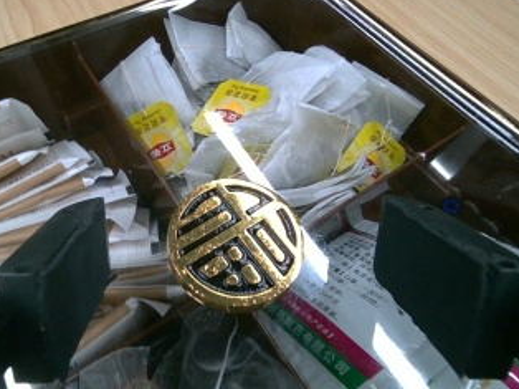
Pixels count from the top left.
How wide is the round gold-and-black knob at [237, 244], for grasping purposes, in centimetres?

roughly 3 centimetres

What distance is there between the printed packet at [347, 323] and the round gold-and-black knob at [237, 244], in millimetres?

My estimate is 62 millimetres.

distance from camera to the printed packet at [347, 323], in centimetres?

Depth: 12 centimetres.

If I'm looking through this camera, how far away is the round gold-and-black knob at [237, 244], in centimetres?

9 centimetres from the camera.

